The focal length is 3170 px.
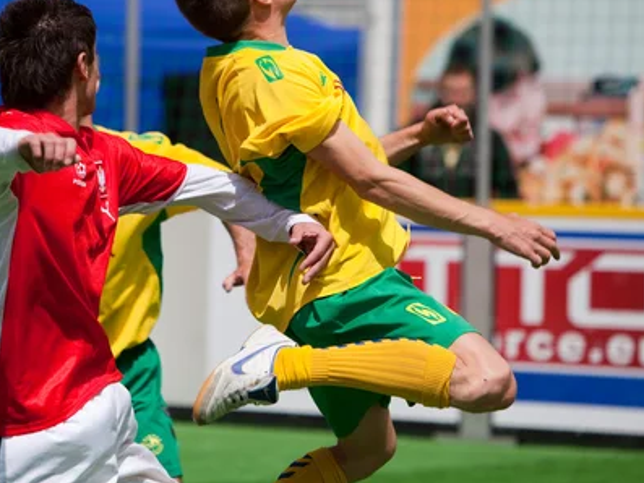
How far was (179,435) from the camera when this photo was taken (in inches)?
721

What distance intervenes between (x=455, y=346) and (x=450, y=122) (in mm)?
957

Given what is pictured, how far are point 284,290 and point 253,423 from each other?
9.01 meters

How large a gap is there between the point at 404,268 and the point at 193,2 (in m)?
8.46

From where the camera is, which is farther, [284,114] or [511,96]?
[511,96]

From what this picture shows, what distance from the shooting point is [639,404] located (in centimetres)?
1765

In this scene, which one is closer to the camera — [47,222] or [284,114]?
[47,222]

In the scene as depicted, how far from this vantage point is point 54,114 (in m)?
7.97

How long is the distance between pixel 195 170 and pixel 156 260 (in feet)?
7.08

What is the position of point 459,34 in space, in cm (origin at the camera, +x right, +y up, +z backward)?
(88, 132, -2031)

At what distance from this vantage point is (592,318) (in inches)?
697

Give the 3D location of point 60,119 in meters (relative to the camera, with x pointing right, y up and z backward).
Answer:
(-0.65, 0.31, -7.93)

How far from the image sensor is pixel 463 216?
9310 mm

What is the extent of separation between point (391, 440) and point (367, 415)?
0.14 m

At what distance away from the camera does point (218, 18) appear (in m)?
9.82

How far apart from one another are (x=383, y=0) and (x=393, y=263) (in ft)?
62.0

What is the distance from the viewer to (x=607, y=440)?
1800 cm

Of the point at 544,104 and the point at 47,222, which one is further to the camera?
the point at 544,104

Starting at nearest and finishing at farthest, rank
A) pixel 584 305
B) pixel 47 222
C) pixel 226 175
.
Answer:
pixel 47 222 → pixel 226 175 → pixel 584 305

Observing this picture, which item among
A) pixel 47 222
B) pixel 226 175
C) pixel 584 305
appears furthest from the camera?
pixel 584 305

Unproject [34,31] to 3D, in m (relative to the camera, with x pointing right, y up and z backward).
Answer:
(-0.72, 0.52, -7.89)

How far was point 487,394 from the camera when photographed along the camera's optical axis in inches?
359

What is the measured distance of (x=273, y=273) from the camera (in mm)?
9890
